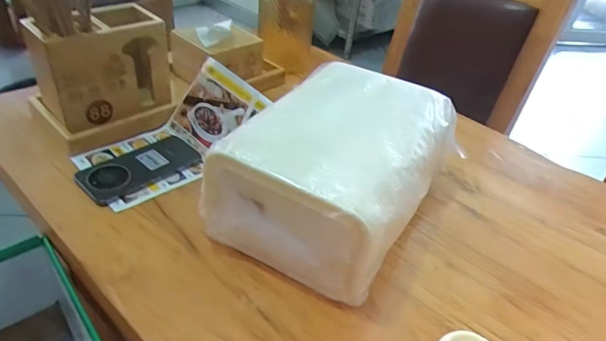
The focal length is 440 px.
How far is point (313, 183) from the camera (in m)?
0.478
